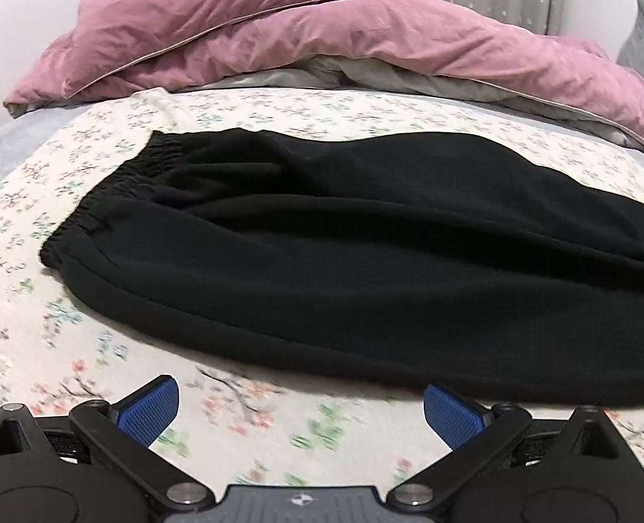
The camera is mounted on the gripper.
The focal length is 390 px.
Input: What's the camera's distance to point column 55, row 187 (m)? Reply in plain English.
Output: Point column 55, row 187 sits 0.403m from the camera.
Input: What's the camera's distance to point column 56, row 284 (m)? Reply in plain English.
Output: Point column 56, row 284 sits 0.276m from the camera.
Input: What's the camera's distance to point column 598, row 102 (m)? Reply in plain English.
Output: Point column 598, row 102 sits 0.674m from the camera.
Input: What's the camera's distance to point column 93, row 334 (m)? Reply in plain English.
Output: Point column 93, row 334 sits 0.239m from the camera.
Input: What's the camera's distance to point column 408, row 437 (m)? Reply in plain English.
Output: Point column 408, row 437 sits 0.198m from the camera.
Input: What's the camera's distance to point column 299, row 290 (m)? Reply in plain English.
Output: Point column 299, row 290 sits 0.246m from the camera.
